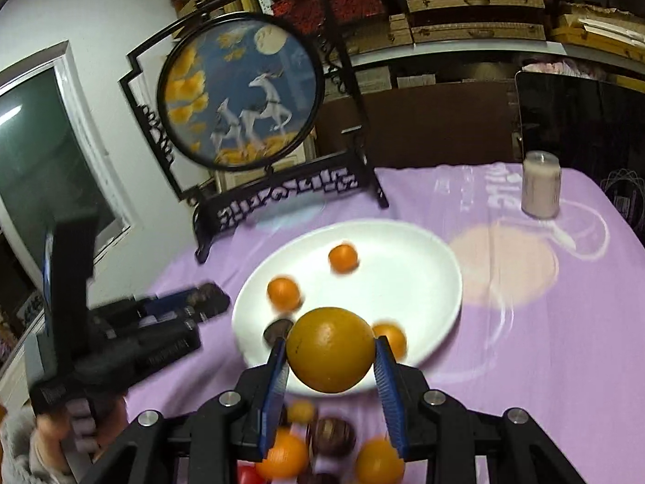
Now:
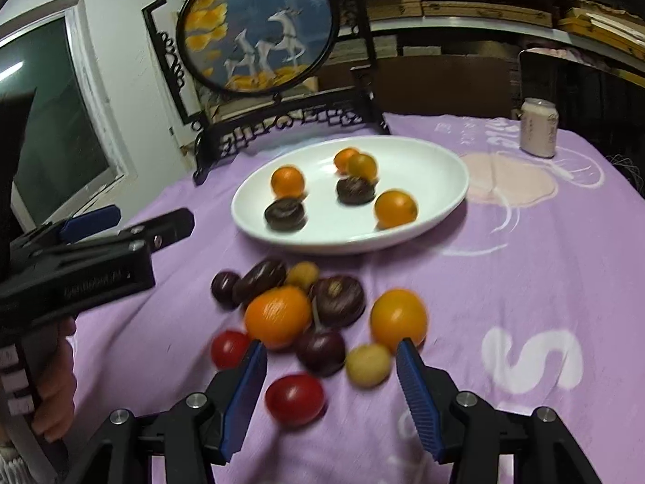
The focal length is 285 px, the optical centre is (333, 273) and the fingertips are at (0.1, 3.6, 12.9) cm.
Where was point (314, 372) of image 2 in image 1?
out of view
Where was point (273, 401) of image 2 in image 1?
out of view
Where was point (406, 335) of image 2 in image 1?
[384, 481]
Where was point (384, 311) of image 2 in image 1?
[366, 463]
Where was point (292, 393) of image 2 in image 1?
out of view
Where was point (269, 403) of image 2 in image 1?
out of view
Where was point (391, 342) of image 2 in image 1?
out of view
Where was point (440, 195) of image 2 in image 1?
[431, 319]
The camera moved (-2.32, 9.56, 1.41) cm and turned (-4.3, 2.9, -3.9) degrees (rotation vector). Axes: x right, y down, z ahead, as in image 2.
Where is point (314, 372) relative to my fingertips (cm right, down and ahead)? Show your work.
In image 1: out of view, so can't triangulate
Depth ≈ 15.9 cm
Right of the camera ≈ -1.1 cm
Down from the camera ≈ 5.8 cm
From the fingertips = (right, down, depth) − fingertips = (-1.1, 5.8, 15.9) − (0.1, 3.6, 12.9) = (-1.2, 2.2, 3.0) cm
Between the fingers? no
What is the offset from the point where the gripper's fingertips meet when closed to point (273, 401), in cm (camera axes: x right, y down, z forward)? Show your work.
In image 1: out of view, so can't triangulate
Depth ≈ 13.6 cm
Right of the camera ≈ -3.1 cm
Down from the camera ≈ 6.7 cm
From the fingertips = (right, down, depth) − fingertips = (-3.1, 6.7, 13.6) − (0.1, 3.6, 12.9) = (-3.2, 3.1, 0.7) cm
Between the fingers? no
